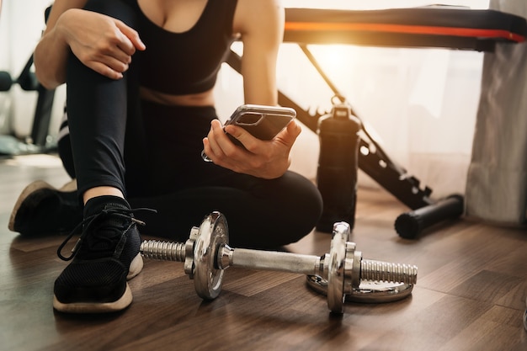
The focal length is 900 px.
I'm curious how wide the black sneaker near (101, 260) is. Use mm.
Approximately 109 mm.
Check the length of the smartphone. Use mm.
That's around 138 mm.
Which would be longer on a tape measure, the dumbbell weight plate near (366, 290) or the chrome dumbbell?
I think the chrome dumbbell.
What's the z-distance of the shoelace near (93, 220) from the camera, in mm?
It's about 1187 mm away.
